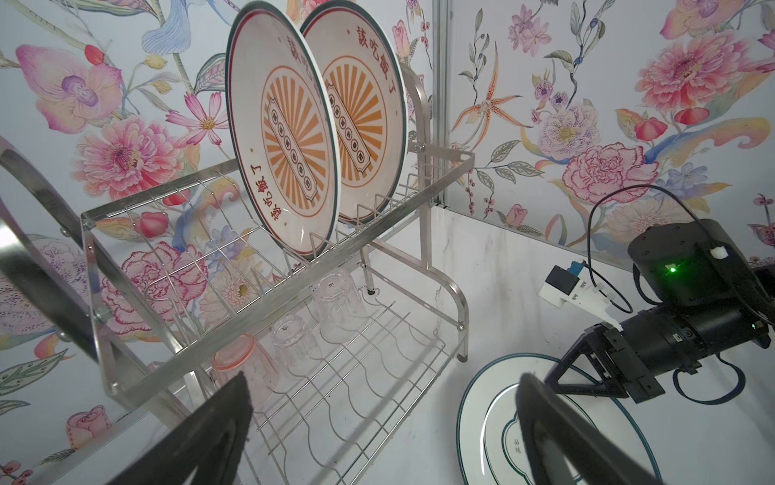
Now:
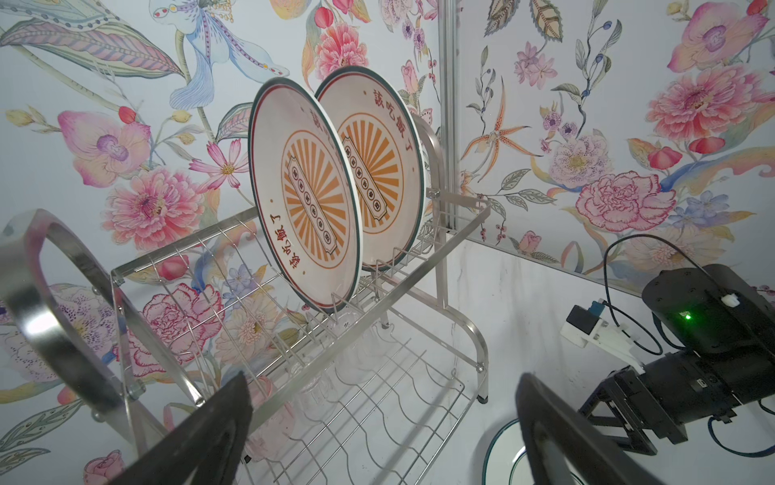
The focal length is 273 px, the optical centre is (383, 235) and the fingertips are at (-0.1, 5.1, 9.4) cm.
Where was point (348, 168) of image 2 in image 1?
[327, 102]
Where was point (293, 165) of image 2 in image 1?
[272, 108]
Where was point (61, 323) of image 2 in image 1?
[22, 242]
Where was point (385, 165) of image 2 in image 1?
[369, 112]
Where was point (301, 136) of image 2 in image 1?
[280, 73]
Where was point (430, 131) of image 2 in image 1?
[418, 86]
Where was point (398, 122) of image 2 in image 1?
[382, 62]
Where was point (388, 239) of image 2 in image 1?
[371, 190]
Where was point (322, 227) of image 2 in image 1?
[303, 173]
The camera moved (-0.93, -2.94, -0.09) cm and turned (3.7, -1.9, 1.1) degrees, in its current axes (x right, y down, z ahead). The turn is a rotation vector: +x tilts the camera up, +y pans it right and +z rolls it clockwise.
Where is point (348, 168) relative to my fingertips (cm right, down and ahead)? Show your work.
Same point in image 1: (327, 102)
Lens distortion: small, but non-square pixels can throw off triangulation
Depth ≈ 17.9 cm
Right of the camera ≈ -2.3 cm
Down from the camera ≈ -4.1 cm
Offset = (right, down, depth) − fingertips = (-2.3, -4.1, 17.9) − (-0.1, 5.1, 9.4) = (-2.2, -9.2, 8.5) cm
Between the fingers? no
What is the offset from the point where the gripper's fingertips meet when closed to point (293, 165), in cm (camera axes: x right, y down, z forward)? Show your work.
Same point in image 1: (272, 108)
Lens distortion: small, but non-square pixels can throw off triangulation
Depth ≈ 27.2 cm
Right of the camera ≈ -9.0 cm
Down from the camera ≈ -6.5 cm
Offset = (right, down, depth) − fingertips = (-9.0, -6.5, 27.2) − (-0.1, 5.1, 9.4) = (-8.9, -11.6, 17.8) cm
Between the fingers? no
